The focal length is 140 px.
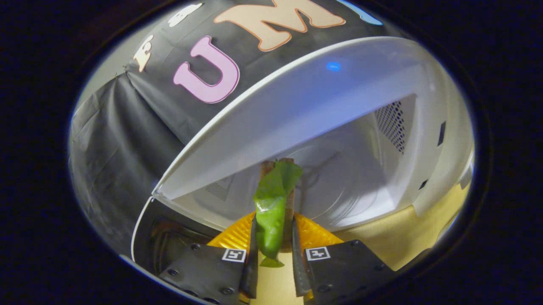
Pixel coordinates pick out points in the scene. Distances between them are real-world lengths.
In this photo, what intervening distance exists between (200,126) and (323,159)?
562 millimetres

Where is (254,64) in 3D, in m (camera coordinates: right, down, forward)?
(-0.056, -0.340, 0.346)

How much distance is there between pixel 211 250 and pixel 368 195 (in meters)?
0.20

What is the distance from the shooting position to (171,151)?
610 mm

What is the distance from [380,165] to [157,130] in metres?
0.89

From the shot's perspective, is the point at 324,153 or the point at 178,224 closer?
the point at 178,224

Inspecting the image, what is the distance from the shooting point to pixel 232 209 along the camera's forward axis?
9.54 inches

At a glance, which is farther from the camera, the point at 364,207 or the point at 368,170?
the point at 368,170

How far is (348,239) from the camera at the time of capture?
15.7 cm

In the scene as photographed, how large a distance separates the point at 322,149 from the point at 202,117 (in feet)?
1.68

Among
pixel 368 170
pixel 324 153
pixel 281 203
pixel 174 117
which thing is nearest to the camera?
pixel 281 203

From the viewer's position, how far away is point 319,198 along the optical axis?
207mm

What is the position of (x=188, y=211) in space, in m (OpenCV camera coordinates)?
(-0.129, 0.096, 0.166)

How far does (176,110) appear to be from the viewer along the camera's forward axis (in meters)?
0.51

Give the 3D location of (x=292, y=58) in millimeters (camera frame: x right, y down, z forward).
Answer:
(65, -344, 314)

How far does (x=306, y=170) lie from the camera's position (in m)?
0.27

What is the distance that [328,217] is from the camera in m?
0.17

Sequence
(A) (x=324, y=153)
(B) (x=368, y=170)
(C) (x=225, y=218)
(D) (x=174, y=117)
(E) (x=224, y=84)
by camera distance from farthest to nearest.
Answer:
(D) (x=174, y=117) > (E) (x=224, y=84) > (A) (x=324, y=153) > (C) (x=225, y=218) > (B) (x=368, y=170)

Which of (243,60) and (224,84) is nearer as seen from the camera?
(243,60)

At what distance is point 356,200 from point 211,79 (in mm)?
581

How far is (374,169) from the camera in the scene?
7.11 inches

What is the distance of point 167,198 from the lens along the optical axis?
14.2 cm

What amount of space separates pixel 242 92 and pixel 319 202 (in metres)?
0.46
